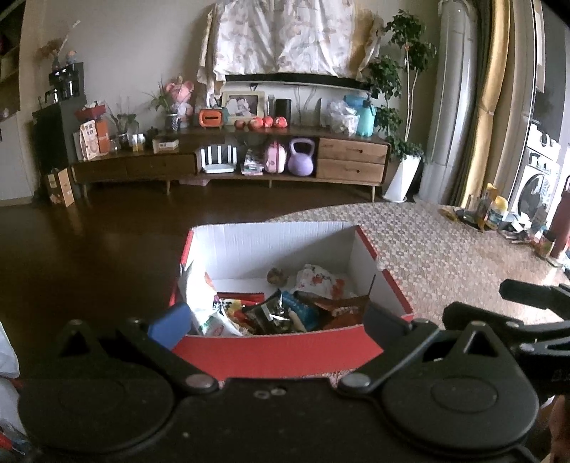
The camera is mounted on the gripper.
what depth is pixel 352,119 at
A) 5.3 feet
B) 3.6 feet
A
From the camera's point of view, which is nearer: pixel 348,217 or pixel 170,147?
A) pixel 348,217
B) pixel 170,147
A
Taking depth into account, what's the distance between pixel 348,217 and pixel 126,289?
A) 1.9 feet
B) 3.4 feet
B
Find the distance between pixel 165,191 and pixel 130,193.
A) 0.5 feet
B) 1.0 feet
B
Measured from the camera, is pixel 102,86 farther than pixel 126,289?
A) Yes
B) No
A
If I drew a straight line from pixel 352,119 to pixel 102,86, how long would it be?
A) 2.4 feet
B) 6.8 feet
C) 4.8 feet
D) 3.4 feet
B
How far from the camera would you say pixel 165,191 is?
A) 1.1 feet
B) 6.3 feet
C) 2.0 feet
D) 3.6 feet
B
